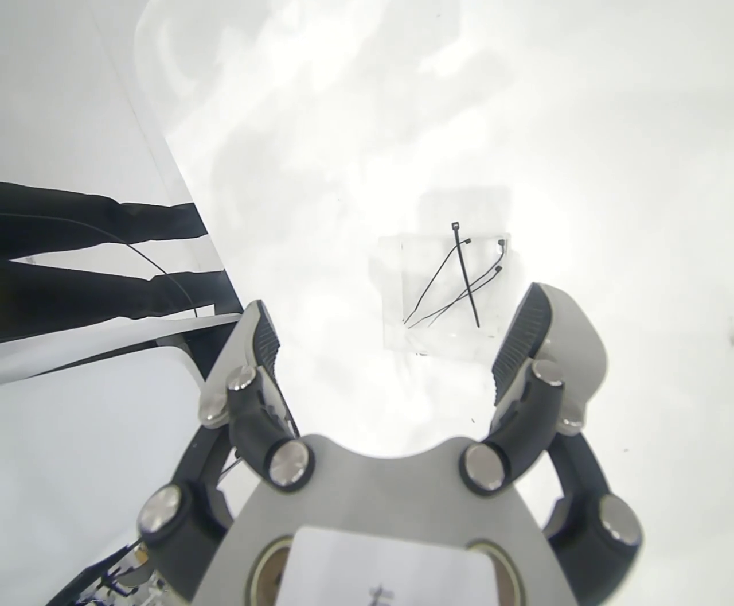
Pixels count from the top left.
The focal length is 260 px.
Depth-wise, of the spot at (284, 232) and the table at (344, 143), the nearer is the table at (344, 143).
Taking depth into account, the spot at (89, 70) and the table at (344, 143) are 223 centimeters apart.
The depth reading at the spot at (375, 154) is 22 centimeters.
